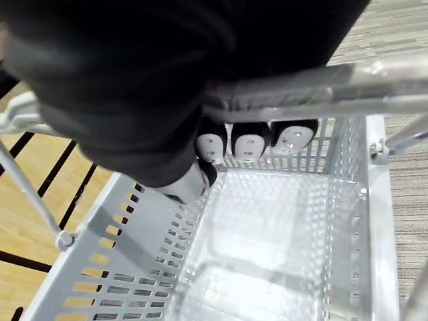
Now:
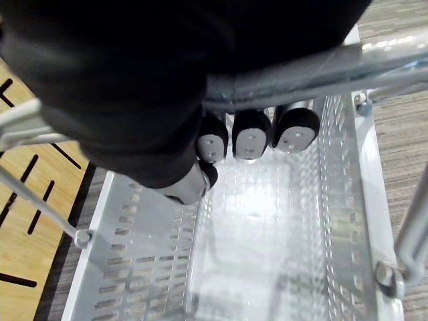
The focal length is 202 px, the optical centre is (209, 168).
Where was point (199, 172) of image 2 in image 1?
on the gripper
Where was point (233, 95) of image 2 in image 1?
on the gripper
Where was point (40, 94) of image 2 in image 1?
on the gripper
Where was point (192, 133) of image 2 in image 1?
on the gripper
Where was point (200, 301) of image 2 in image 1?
out of view
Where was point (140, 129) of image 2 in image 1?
on the gripper
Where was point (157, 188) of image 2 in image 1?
on the gripper
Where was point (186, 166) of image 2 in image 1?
on the gripper
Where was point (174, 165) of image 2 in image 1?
on the gripper
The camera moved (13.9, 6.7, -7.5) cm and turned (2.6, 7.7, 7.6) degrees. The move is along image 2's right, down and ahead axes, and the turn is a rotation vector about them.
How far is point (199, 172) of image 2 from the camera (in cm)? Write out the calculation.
Same point in image 1: it moves with the camera, so can't triangulate
Depth ≈ 9.8 cm
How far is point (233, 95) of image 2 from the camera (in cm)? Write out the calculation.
Same point in image 1: it moves with the camera, so can't triangulate
Depth ≈ 6.6 cm
